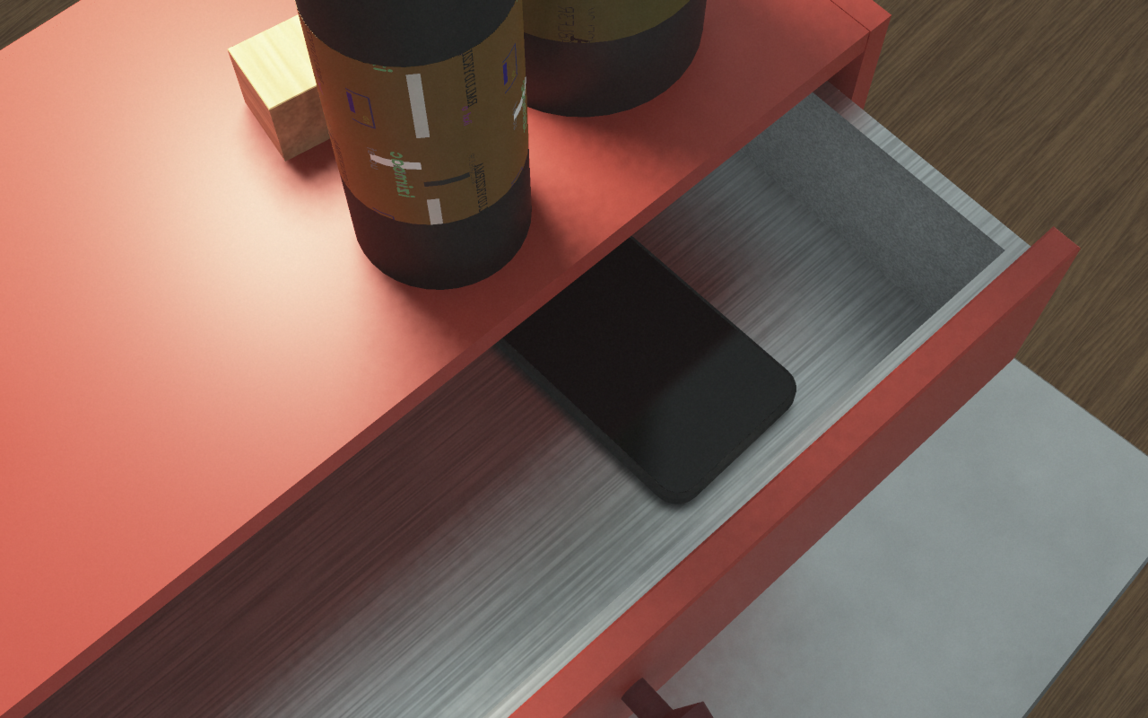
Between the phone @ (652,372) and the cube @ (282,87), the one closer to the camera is the cube.
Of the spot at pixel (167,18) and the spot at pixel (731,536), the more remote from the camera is the spot at pixel (167,18).
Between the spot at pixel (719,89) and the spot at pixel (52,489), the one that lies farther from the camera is the spot at pixel (719,89).
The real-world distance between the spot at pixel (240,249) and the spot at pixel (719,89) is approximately 17.4 centimetres.
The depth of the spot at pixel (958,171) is 201.6 centimetres.
